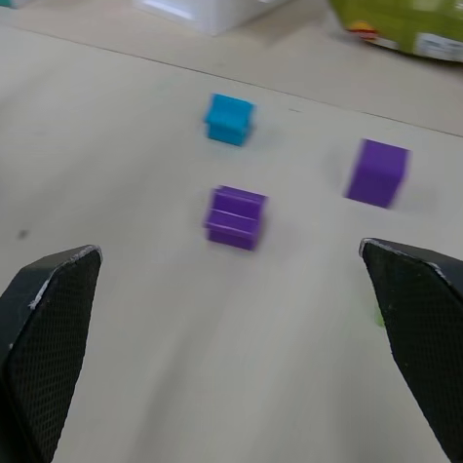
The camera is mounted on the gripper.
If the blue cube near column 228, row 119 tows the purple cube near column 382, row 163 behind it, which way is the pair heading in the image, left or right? left
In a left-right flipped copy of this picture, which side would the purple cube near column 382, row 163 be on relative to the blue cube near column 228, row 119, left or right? left
